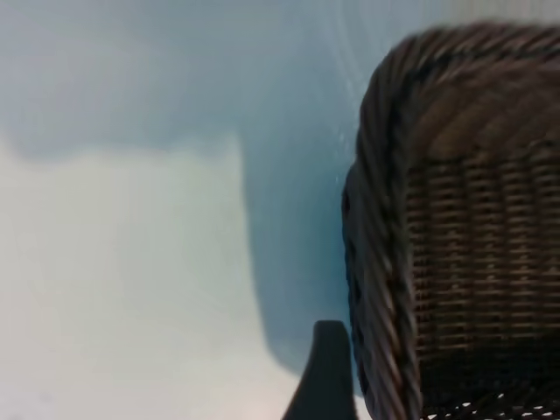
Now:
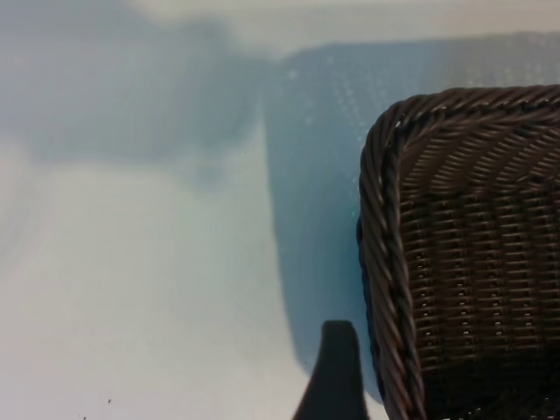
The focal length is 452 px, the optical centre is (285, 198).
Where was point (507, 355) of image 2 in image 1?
[501, 345]
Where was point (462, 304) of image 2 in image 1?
[456, 287]
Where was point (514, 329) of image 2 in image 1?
[511, 316]
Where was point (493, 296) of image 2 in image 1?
[490, 278]
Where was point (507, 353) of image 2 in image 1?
[501, 342]
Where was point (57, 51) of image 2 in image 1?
out of view
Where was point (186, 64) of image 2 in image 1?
out of view
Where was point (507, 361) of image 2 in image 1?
[501, 351]
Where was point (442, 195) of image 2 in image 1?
[442, 159]
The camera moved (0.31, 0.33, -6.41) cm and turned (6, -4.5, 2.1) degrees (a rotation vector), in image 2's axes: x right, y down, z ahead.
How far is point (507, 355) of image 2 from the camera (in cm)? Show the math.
Same point in image 1: (501, 345)
Lens distortion: small
Without the rotation = (501, 345) rotated by (-6, 4.5, -2.1) degrees = (563, 398)
Parallax in x = 563 − 507 = 56 px
Pixels from centre = 563 − 285 = 278 px
Depth = (focal length × move right − pixels from centre × move ahead) / parallax = (452 × 0.31 − 278 × (-6.41)) / 56 = (140.12 − (-1781.98)) / 56 = 1922.1 / 56 = 34.3 cm
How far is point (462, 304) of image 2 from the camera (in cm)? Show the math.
Same point in image 1: (456, 287)
Lens distortion: small
Without the rotation = (456, 287) rotated by (-6, 4.5, -2.1) degrees = (507, 334)
Parallax in x = 507 − 462 = 45 px
Pixels from centre = 507 − 285 = 222 px
Depth = (focal length × move right − pixels from centre × move ahead) / parallax = (452 × 0.31 − 222 × (-6.41)) / 45 = (140.12 − (-1423.02)) / 45 = 1563.14 / 45 = 34.7 cm
